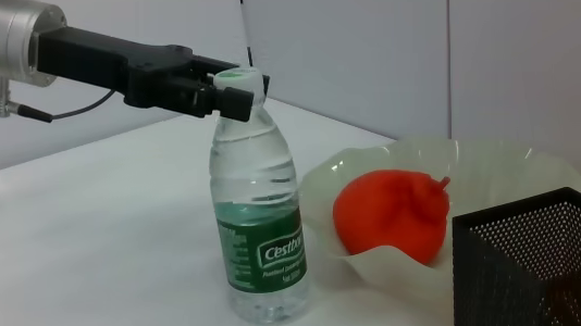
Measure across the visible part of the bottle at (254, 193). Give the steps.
True size ~ 18.3 cm
Edges: (239, 68), (271, 323)
Size in pixels = sqrt((271 - 239)**2 + (323 - 68)**2) = 257 px
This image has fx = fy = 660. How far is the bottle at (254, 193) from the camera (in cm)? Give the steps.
Distance from the camera = focal length * true size / size in pixels = 660 * 18.3 / 257 = 47.0 cm
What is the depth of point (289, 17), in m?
0.879
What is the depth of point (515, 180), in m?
0.550
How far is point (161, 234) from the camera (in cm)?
64.3
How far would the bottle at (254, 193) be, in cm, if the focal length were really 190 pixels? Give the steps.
Distance from the camera = focal length * true size / size in pixels = 190 * 18.3 / 257 = 13.5 cm
